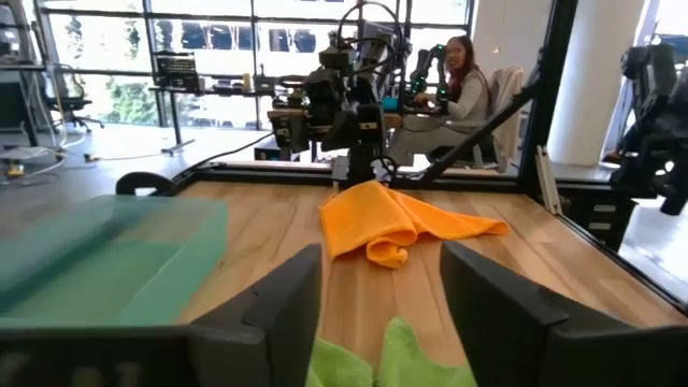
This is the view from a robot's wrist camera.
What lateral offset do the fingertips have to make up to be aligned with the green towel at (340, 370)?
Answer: left 16 mm
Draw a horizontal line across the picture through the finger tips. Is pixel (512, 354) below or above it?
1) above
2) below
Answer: 2
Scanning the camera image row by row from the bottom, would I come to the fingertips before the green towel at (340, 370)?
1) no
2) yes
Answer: 1
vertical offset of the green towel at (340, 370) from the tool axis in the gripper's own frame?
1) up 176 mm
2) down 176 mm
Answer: 2
